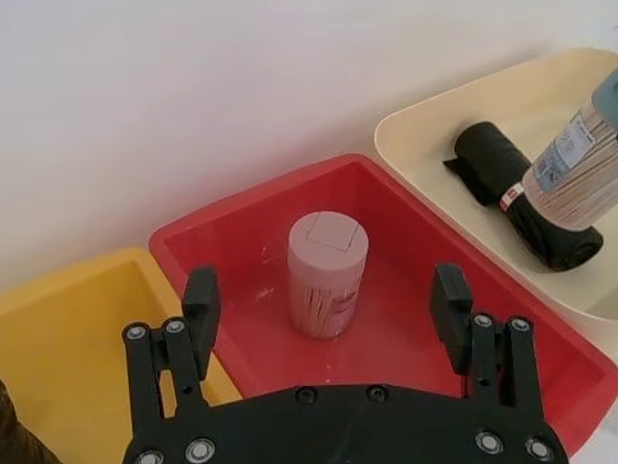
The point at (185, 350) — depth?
I'd say 14.7 centimeters.

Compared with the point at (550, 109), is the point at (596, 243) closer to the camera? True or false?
true

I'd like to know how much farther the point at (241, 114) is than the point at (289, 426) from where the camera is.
Roughly 25.6 centimeters farther from the camera.

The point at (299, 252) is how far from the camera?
The point at (299, 252) sits about 30.9 centimeters away.

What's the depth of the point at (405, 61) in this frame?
That's 44.2 centimeters.

